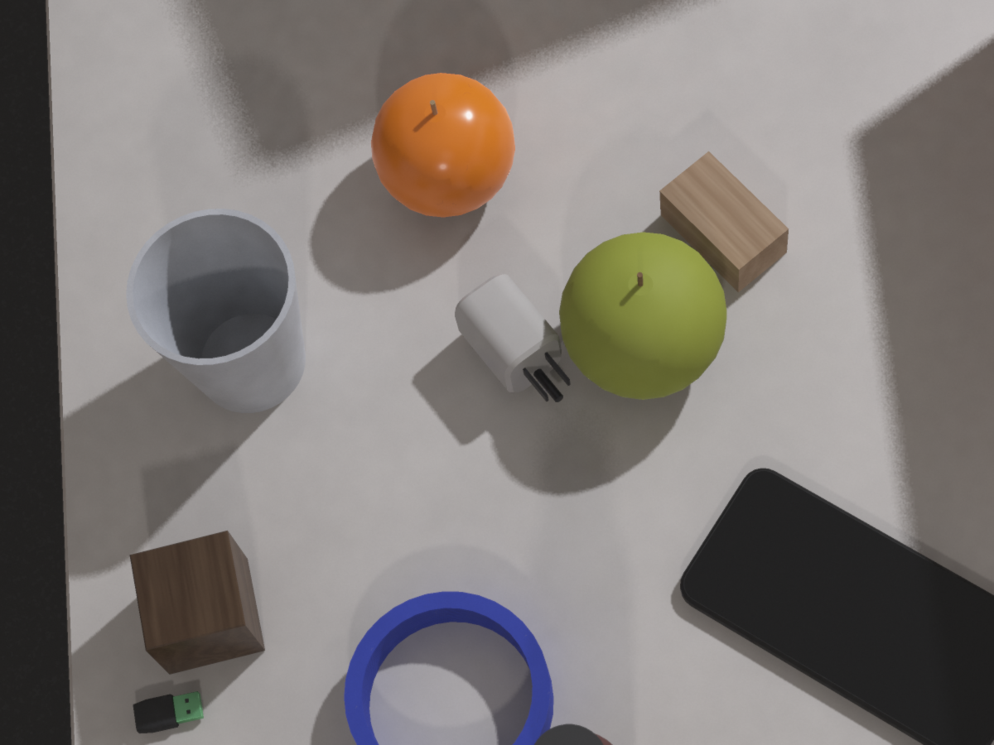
estimated depth of the block at column 723, row 221 = 993 millimetres.
camera range to pixel column 901, row 593 = 936 millimetres.
range the USB stick at column 166, row 712 to the cube at column 196, row 603 = 58 millimetres.
distance from camera to pixel column 224, row 680 = 959 millimetres.
range to the USB stick at column 166, row 712 = 948 millimetres.
